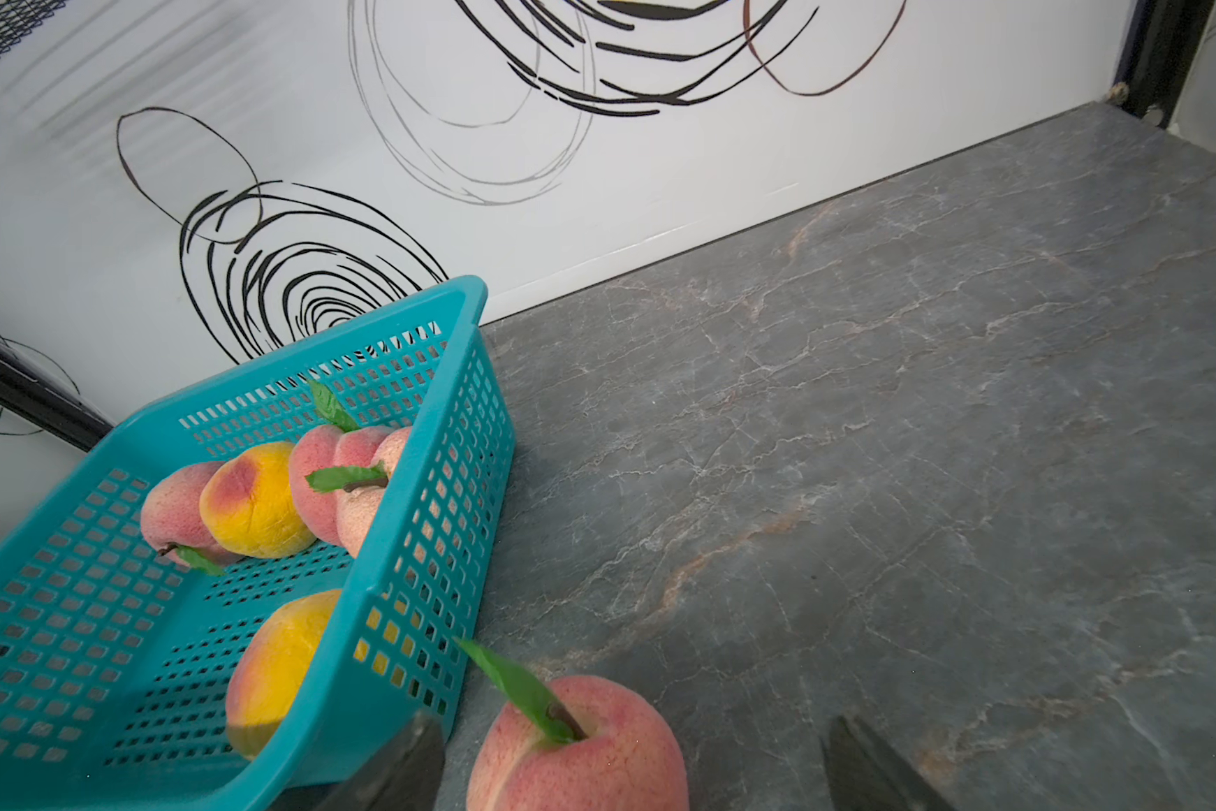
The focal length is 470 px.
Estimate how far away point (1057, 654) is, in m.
0.164
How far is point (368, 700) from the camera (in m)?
0.168
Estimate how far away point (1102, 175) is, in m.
0.297
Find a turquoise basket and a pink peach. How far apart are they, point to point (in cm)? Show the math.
Turquoise basket: pixel (290, 360), depth ~ 34.1 cm
Pink peach: pixel (581, 761), depth ~ 13.8 cm
Difference across the image ~ 26.9 cm
Depth difference = 34.1 - 13.8 = 20.3 cm
Total distance = sqrt(difference across the image**2 + depth difference**2) = sqrt(26.9**2 + 20.3**2) = 33.7 cm
